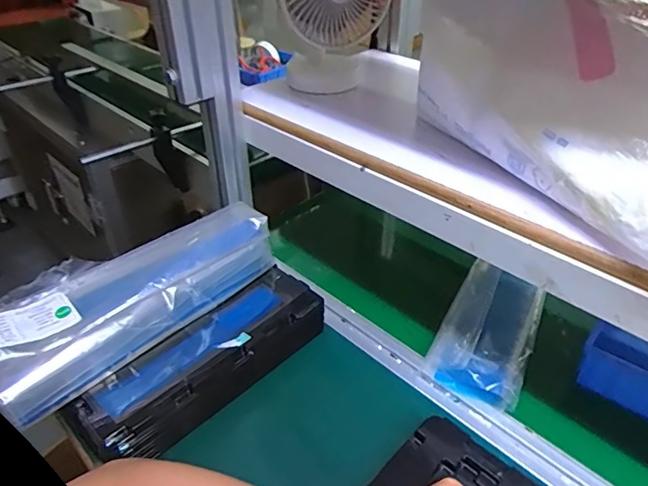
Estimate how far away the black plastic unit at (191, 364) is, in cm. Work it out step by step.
Opposite edges: (85, 450), (318, 294)
Physical size ≈ 31.4 cm
Size in the image = √((318 - 85)² + (450 - 294)²) = 280 px
Focal length ≈ 490 px
Depth = focal length · physical size / size in the image = 490 · 31.4 / 280 = 55.0 cm
